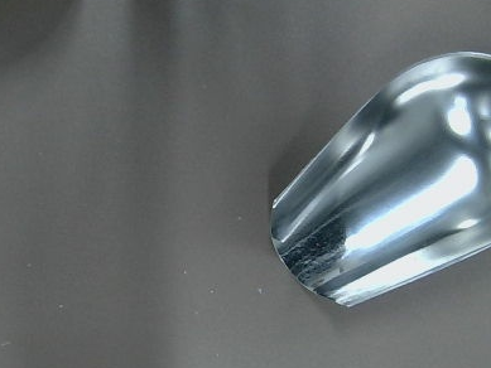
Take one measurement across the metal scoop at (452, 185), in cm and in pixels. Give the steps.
Actual size: about 10.1 cm
Edges: (400, 73), (483, 250)
Apparent size = sqrt((483 - 400)^2 + (250 - 73)^2) = 195 px
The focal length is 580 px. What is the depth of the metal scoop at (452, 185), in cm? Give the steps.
Distance = focal length * actual size / apparent size = 580 * 10.1 / 195 = 30.0 cm
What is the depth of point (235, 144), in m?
0.326
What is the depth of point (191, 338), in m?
0.330
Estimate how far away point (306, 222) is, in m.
0.318
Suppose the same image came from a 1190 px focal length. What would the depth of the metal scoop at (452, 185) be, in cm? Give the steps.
Distance = focal length * actual size / apparent size = 1190 * 10.1 / 195 = 61.6 cm
